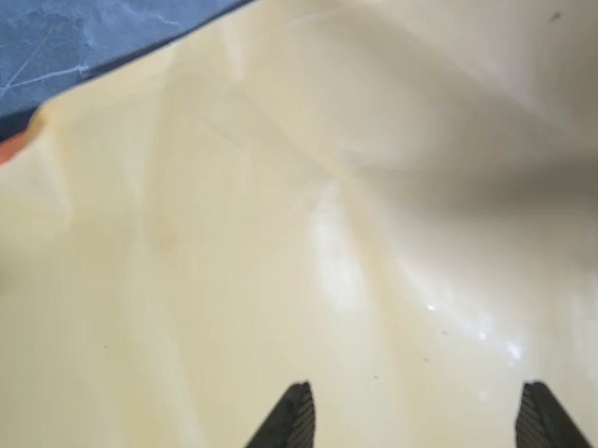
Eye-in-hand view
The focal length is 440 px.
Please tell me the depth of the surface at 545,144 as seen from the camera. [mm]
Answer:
104 millimetres
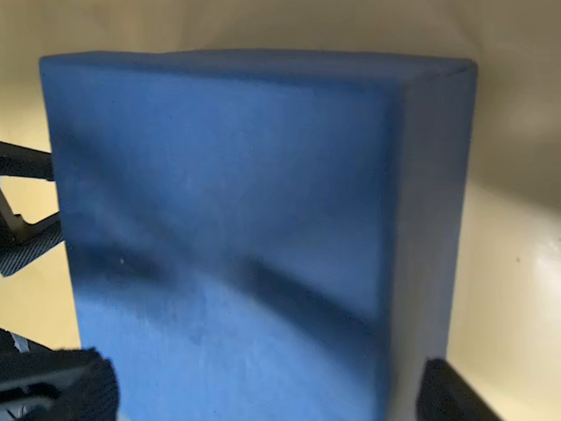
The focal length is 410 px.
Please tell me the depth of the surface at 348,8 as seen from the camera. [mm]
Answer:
142 millimetres
